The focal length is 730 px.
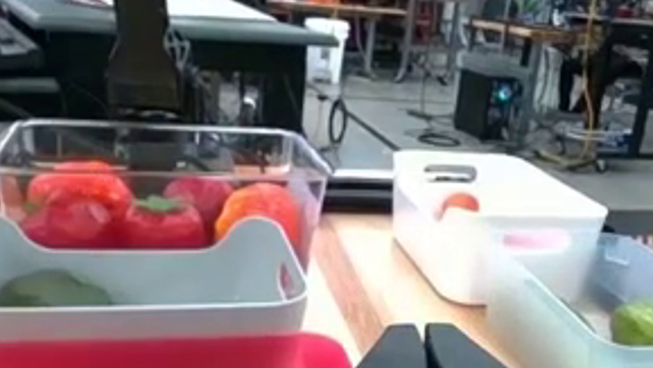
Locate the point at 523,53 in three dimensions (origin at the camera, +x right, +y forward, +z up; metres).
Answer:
(1.208, 4.529, 0.798)

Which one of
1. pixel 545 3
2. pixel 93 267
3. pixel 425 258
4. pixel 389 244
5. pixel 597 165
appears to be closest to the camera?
pixel 93 267

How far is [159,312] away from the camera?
35.7 cm

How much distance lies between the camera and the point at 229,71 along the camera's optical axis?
5.064ft

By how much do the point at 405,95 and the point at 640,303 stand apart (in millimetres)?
4208

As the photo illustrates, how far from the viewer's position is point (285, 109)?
1624mm

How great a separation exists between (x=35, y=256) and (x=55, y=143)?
0.24 metres

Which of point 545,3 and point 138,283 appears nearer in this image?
point 138,283

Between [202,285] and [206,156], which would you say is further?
[206,156]

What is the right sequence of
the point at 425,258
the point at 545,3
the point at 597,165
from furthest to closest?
the point at 545,3, the point at 597,165, the point at 425,258

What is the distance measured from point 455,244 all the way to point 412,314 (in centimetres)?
7.0

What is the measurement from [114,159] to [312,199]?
0.21m

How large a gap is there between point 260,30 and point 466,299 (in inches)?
41.08

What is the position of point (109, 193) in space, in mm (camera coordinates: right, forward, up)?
(-162, 557, -7)

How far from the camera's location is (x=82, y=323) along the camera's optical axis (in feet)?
1.14

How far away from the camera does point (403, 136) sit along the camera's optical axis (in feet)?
12.81

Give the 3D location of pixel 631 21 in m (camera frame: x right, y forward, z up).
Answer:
(1.686, 4.057, 0.895)

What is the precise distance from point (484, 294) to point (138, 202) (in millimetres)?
281

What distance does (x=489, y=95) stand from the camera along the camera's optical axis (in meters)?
4.17

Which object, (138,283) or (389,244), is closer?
(138,283)

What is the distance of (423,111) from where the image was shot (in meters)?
4.41

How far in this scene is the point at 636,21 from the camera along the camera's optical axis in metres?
4.05

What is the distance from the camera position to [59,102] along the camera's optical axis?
1.29 meters
